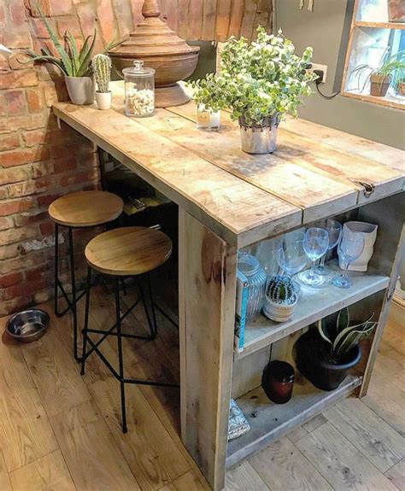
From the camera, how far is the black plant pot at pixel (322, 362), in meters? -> Approximately 2.458 meters.
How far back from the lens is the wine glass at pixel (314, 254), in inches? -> Approximately 86.9 inches.
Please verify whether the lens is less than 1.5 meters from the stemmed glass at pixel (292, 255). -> No.
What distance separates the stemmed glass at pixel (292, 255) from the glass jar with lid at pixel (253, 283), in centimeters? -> Approximately 24.9 centimeters.
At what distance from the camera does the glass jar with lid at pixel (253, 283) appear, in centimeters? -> Approximately 207.2 centimeters.
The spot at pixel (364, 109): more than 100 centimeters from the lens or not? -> Yes.
